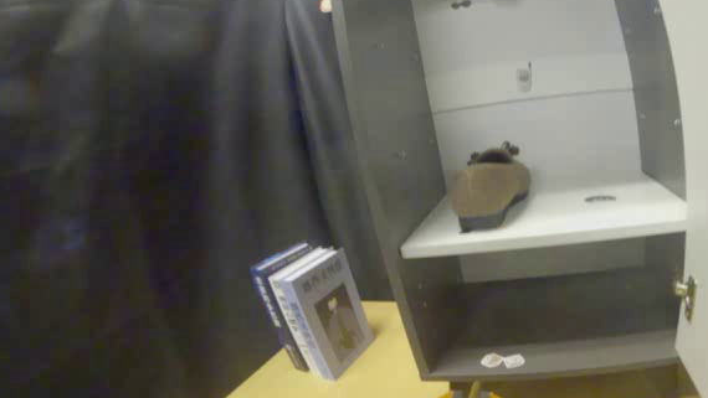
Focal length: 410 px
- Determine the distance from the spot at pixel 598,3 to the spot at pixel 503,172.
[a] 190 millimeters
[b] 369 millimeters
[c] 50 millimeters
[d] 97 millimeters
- b
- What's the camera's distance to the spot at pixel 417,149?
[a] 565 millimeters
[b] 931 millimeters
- a
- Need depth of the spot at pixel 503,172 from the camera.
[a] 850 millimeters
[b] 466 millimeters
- b
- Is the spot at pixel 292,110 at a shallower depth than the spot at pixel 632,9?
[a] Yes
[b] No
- b
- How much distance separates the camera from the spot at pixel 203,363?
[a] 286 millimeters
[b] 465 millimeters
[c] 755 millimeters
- c
